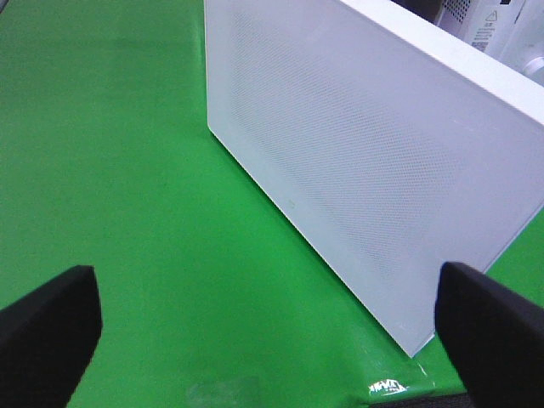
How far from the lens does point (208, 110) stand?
0.518m

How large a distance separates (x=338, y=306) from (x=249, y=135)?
197mm

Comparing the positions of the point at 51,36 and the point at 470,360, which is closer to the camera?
the point at 470,360

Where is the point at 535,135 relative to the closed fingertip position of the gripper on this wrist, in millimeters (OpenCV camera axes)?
(123, -55, 76)

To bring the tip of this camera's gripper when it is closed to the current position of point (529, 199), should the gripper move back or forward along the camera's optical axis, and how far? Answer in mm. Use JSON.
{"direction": "forward", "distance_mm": 91}

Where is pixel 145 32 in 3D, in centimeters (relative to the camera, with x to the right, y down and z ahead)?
(-21.0, -25.7, 71.0)

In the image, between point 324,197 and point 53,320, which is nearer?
point 53,320

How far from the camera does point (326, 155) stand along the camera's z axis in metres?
0.344

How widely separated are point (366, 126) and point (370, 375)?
0.214 m

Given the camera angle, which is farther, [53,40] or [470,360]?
[53,40]

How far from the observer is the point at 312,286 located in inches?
16.19

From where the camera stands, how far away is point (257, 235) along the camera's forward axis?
44.9cm

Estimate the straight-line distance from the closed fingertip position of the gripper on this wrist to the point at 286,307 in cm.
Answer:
28.7

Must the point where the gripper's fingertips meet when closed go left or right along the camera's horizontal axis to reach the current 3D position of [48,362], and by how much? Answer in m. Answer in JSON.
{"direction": "left", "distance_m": 0.049}

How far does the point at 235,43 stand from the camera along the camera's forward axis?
1.322 ft

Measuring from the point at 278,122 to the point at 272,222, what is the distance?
122 millimetres

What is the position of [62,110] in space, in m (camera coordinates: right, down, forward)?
(-0.278, -0.101, 0.567)

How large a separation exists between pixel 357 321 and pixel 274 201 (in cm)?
15.3

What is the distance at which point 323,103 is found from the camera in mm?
321

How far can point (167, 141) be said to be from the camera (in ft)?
1.764

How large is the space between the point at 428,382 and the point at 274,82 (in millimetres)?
289

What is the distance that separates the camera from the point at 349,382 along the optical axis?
354 mm

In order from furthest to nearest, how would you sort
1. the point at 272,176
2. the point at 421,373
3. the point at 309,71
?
the point at 272,176, the point at 421,373, the point at 309,71

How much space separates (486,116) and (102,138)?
17.87 inches

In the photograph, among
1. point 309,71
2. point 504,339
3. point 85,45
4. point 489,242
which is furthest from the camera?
point 85,45

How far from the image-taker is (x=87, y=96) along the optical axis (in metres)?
0.589

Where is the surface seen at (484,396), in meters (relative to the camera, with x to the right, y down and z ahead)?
(0.051, 0.050, 0.100)
